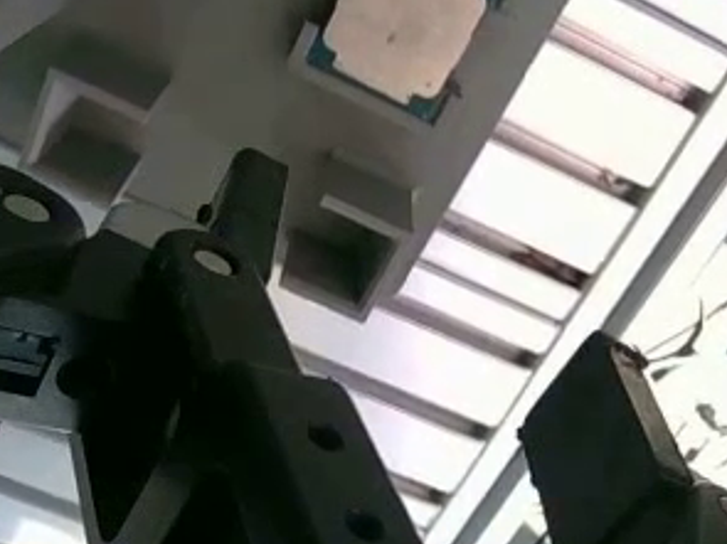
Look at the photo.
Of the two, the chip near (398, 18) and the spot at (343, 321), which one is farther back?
the spot at (343, 321)
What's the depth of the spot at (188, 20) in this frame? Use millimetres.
333 mm
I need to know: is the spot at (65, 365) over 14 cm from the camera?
no
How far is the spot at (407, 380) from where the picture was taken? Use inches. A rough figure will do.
16 in
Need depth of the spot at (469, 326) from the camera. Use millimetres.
390 mm
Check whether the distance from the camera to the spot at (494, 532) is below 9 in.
no
